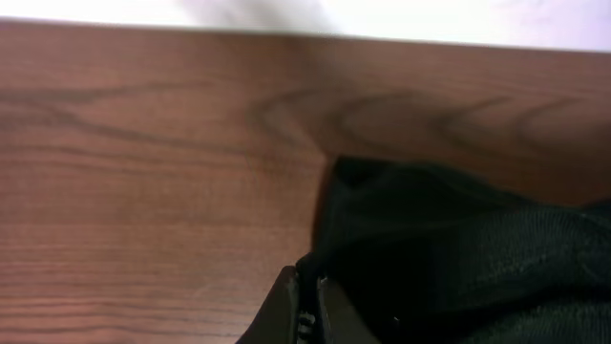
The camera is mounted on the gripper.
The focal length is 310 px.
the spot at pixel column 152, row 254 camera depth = 28 centimetres.
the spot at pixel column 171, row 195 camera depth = 29 centimetres.
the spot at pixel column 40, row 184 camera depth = 28 centimetres.
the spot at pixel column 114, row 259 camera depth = 27 centimetres.
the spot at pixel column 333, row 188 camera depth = 31 centimetres.
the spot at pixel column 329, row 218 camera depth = 30 centimetres.
